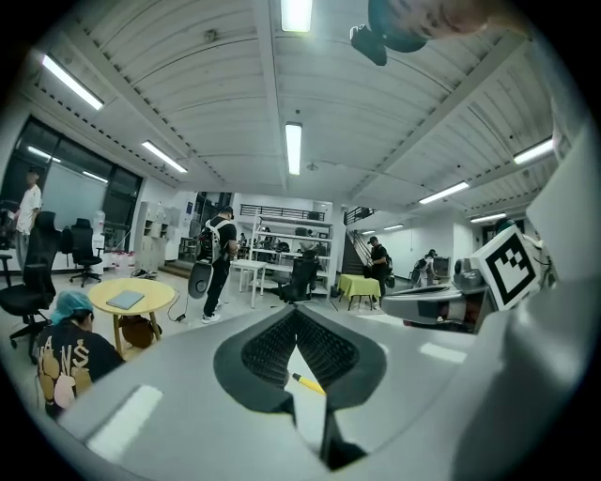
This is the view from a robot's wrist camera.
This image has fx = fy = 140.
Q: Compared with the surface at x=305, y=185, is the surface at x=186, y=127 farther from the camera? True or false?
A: false
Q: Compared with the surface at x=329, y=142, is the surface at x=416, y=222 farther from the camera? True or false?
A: true
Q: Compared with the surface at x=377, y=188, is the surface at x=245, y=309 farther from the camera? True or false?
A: false
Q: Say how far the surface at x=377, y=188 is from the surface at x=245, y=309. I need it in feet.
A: 13.5 ft
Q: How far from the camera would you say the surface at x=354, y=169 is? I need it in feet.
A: 9.0 ft
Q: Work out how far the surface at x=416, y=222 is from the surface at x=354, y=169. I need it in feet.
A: 13.2 ft
